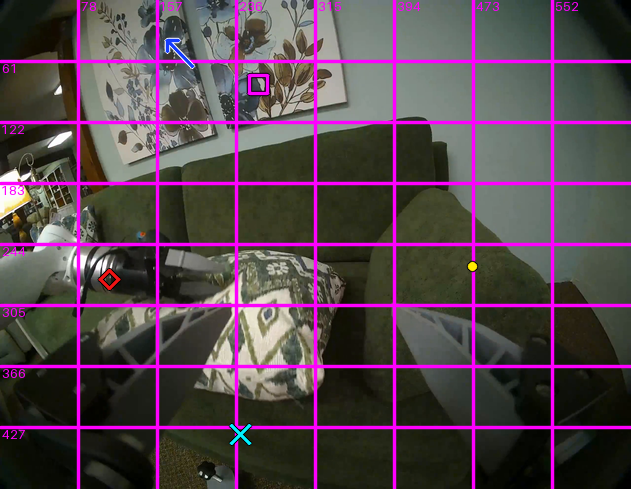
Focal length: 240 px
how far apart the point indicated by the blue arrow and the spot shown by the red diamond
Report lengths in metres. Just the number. 1.348
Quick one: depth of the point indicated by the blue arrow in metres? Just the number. 0.990
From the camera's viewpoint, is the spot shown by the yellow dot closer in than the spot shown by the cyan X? yes
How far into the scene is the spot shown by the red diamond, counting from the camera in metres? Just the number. 0.317
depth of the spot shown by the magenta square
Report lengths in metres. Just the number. 1.033
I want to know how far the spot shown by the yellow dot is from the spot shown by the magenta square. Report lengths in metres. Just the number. 1.149
